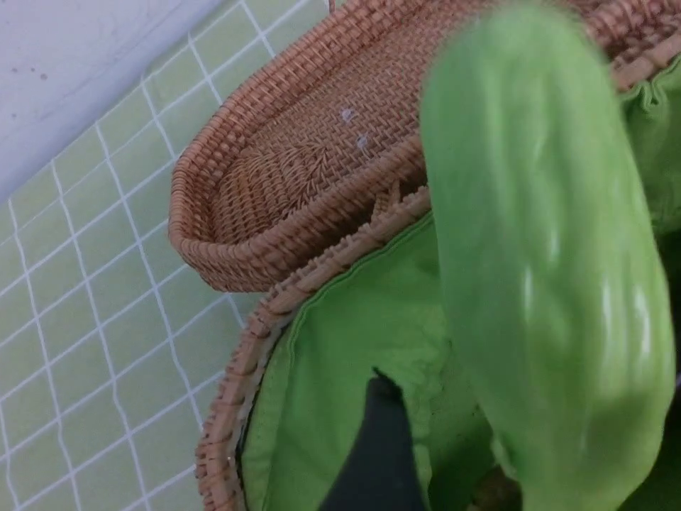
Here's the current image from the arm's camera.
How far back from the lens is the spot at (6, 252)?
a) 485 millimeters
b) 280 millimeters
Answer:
a
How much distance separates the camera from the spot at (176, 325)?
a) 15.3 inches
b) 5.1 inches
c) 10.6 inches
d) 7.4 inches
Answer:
a
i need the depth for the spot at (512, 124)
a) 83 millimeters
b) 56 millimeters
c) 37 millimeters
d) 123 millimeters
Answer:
d
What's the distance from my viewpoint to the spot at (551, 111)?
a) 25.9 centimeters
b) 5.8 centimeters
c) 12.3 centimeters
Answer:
c
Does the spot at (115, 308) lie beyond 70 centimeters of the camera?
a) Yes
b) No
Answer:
b
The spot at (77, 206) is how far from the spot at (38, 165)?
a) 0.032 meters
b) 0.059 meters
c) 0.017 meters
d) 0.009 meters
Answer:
b
